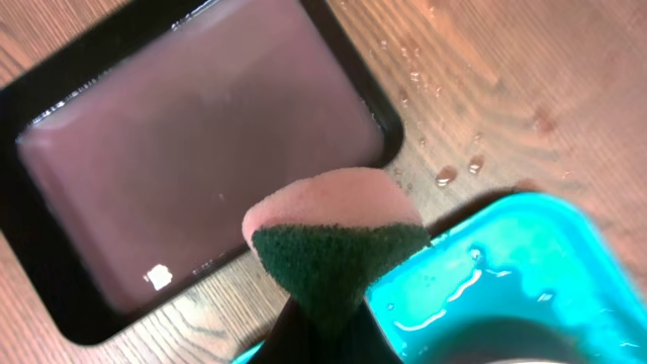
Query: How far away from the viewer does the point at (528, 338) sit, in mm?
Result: 237 mm
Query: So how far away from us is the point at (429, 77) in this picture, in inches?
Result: 9.6 in
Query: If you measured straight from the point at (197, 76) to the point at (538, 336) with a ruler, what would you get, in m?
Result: 0.320 m
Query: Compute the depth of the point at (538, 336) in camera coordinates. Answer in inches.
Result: 9.3 in
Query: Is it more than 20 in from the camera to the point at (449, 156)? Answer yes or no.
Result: No
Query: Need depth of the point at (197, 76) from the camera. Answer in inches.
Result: 9.9 in
